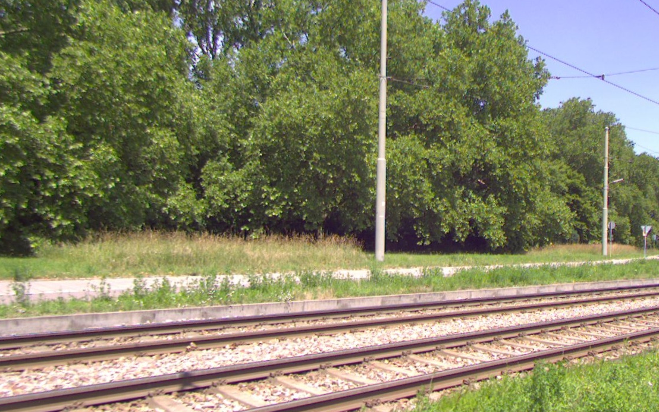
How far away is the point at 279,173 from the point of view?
41.7 meters

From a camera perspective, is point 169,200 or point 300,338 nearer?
point 300,338

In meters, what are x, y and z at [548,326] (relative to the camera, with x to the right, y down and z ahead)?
(3.60, 1.90, 9.34)

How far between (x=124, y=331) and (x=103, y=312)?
0.93 m

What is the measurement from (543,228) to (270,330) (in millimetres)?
54567

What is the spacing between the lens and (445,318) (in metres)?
10.1

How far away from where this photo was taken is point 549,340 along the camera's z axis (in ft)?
27.7

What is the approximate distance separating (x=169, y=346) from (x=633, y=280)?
1763 cm

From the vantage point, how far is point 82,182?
2285cm

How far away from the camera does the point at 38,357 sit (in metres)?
6.22

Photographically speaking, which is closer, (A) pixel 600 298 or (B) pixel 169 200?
(A) pixel 600 298

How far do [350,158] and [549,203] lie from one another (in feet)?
83.7

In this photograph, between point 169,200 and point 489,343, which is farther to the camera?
point 169,200

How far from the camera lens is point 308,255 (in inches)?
779

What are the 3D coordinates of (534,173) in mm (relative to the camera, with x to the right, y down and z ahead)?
(17219, -2669, 48314)

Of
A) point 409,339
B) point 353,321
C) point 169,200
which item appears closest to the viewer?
point 409,339

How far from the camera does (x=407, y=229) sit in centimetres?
5957

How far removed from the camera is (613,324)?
1020cm

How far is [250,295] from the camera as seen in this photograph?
10970 mm

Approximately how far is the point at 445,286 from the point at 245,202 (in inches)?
1089

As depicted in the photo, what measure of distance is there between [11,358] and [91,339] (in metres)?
1.93

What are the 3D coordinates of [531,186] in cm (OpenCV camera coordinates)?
(1672, -160, 4783)

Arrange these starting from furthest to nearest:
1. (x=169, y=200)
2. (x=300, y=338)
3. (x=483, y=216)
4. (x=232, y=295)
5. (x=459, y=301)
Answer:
(x=483, y=216)
(x=169, y=200)
(x=459, y=301)
(x=232, y=295)
(x=300, y=338)
